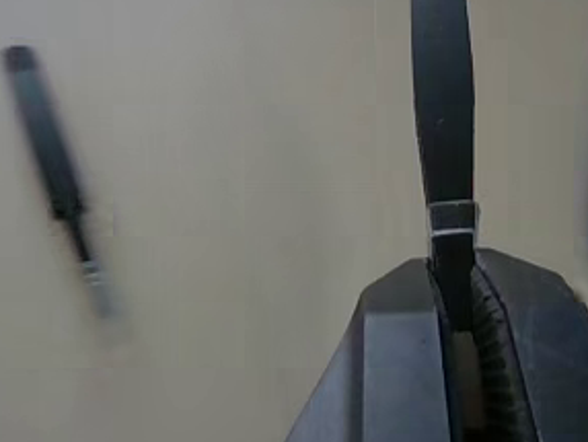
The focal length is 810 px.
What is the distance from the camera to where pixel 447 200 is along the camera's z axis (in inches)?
3.97

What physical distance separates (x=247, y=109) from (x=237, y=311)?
0.071 metres

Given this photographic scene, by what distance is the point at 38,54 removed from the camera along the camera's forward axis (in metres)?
0.259

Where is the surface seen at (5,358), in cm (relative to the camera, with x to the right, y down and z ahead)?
(-6.7, 3.2, 19.5)

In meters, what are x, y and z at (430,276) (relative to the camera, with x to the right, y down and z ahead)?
(0.015, 0.006, 0.090)

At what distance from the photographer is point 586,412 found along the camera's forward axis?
6.4cm

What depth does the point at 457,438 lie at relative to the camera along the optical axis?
65 millimetres

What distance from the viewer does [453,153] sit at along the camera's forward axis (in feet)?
0.341

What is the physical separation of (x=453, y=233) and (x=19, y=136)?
17.4 centimetres

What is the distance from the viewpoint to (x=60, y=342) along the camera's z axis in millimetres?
199

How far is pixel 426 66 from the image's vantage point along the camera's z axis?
11.0 cm

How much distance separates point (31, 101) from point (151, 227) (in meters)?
0.059

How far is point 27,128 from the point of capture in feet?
0.781

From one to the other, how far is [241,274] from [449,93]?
0.115 metres

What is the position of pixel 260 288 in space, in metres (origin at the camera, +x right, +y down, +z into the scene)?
(-0.008, 0.017, 0.210)

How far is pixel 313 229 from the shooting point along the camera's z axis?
222 mm

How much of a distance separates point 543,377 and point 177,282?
0.151 metres
